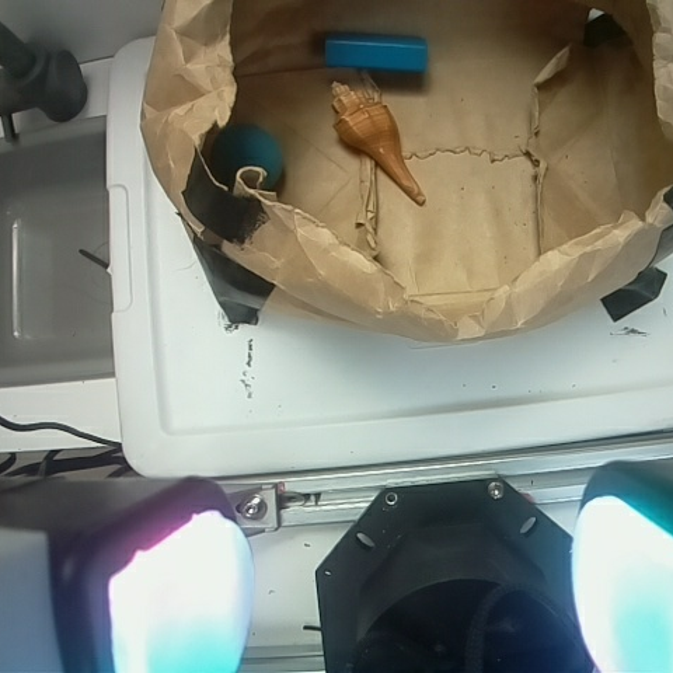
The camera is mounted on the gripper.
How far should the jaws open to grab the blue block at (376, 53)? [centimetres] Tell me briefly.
The breadth of the blue block at (376, 53) is about 2.2 cm.
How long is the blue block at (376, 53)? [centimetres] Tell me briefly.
The object referred to as the blue block at (376, 53) is roughly 6.3 cm long.
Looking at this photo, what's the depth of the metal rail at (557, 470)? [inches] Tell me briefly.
Along the camera's viewing axis, the metal rail at (557, 470) is 11.0 in out.
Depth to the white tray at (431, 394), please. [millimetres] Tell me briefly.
The depth of the white tray at (431, 394) is 283 mm.
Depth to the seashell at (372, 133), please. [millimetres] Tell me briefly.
From the viewpoint of this photo, the seashell at (372, 133) is 268 mm away.
